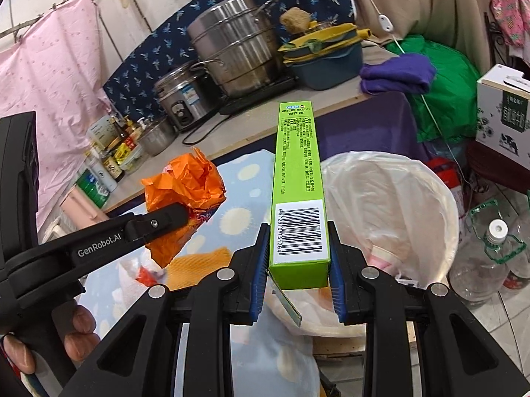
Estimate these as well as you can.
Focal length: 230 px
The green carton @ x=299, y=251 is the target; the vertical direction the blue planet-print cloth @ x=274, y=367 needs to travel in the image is up.
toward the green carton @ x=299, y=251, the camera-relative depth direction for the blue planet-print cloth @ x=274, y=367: closer
